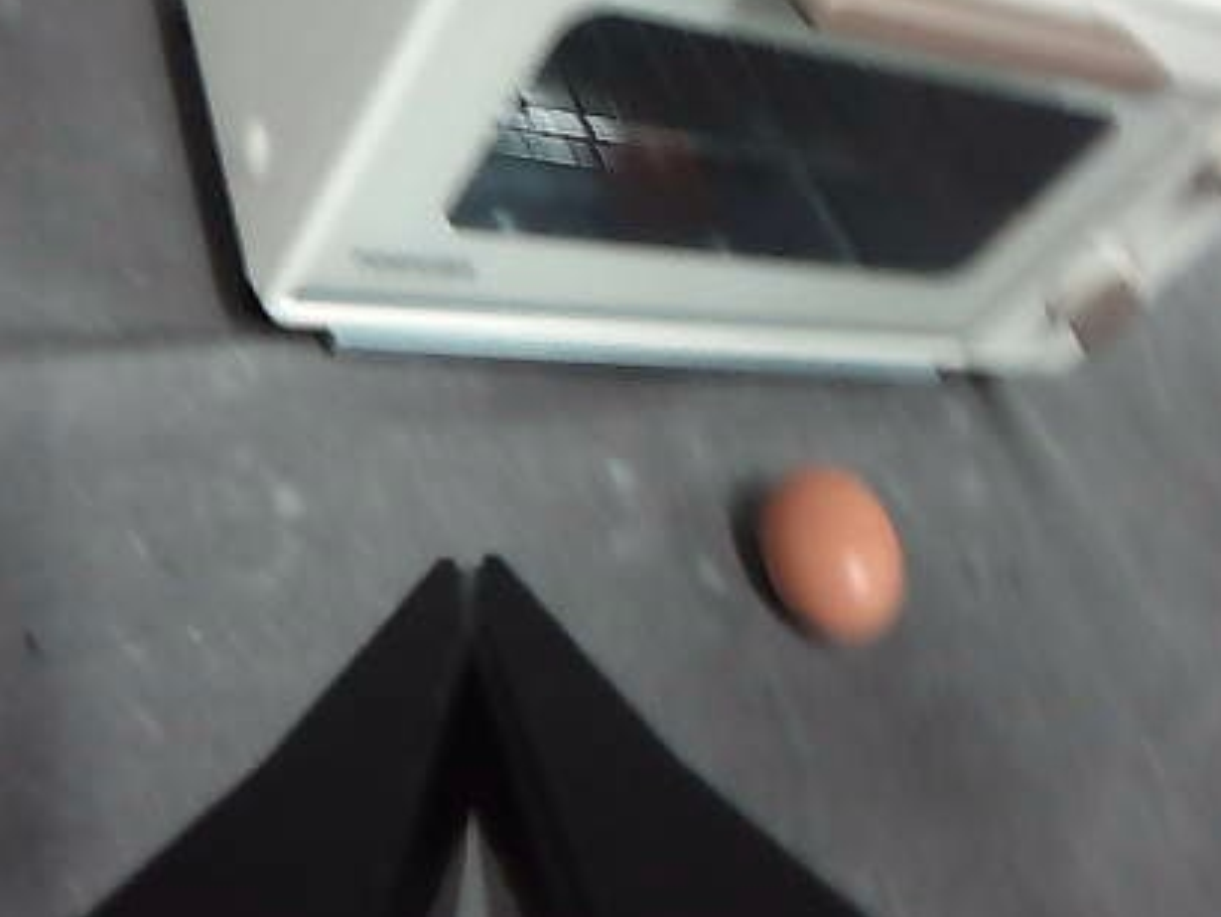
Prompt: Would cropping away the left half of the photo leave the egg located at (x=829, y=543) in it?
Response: Yes

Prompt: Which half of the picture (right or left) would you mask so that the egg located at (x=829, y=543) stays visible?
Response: Left

